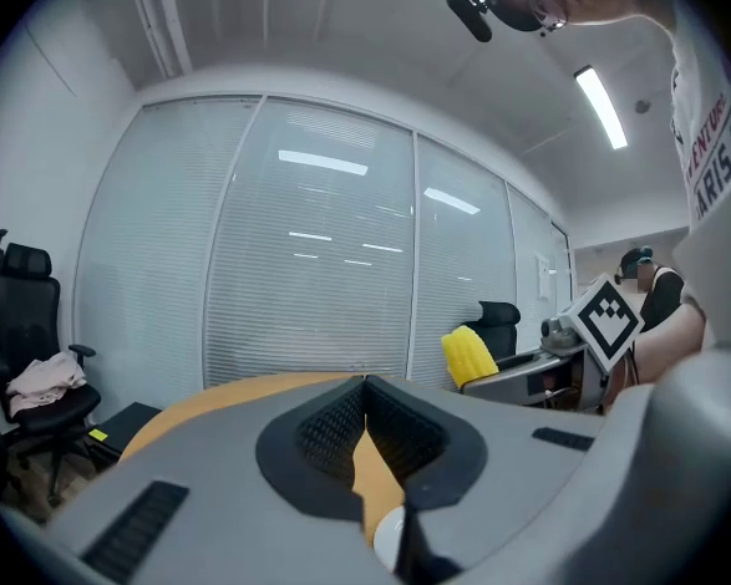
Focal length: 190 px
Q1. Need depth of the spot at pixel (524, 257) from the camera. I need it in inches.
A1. Close to 56.4 in.

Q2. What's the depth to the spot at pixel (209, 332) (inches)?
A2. Estimated at 28.2 in.

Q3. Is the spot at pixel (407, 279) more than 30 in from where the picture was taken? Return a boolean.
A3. True

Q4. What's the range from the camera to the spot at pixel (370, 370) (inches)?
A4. Maybe 37.0 in.

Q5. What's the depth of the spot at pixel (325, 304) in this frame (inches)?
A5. About 34.9 in from the camera.

